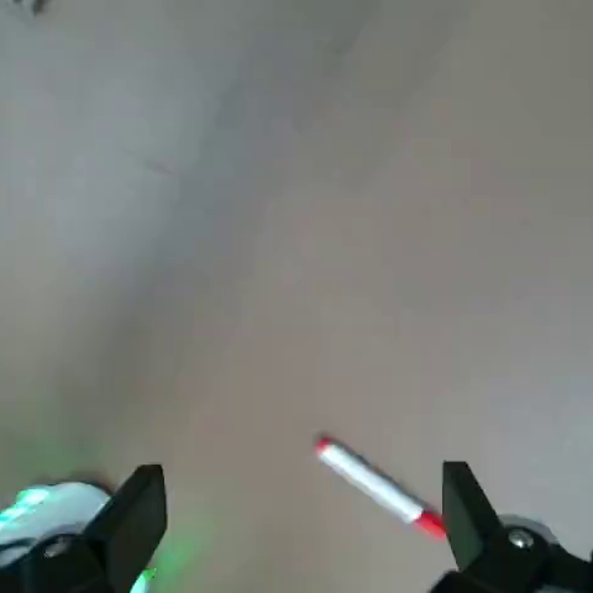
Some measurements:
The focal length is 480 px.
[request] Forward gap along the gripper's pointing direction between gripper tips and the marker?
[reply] roughly 28 cm
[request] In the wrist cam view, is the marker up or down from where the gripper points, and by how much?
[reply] 17 cm down
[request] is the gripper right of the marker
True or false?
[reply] false
